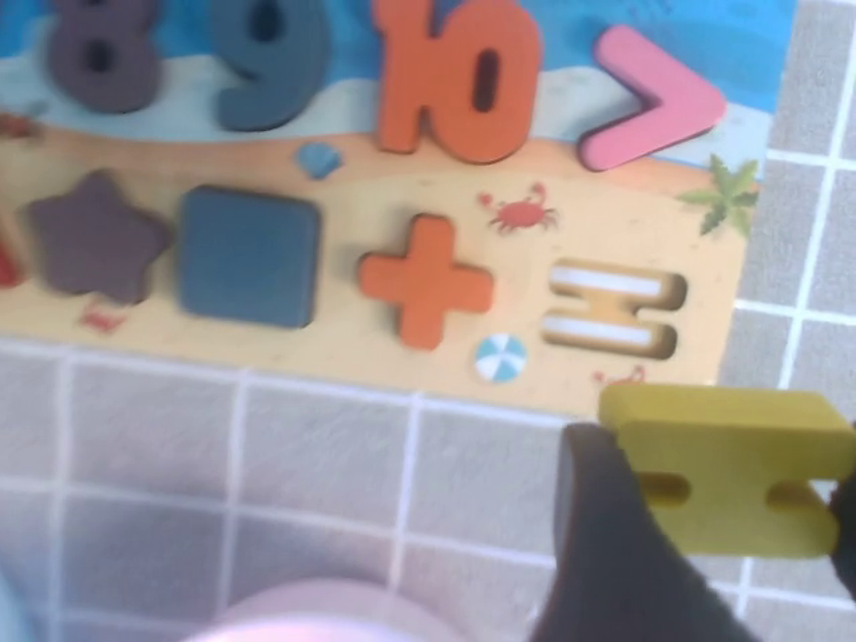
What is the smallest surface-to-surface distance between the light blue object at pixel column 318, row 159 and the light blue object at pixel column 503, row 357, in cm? 5.9 centimetres
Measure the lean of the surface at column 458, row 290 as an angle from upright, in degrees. 88 deg
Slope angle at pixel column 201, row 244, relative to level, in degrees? 1 deg
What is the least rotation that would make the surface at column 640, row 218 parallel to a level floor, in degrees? 1 deg
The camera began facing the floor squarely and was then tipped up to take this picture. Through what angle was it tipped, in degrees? 12 deg
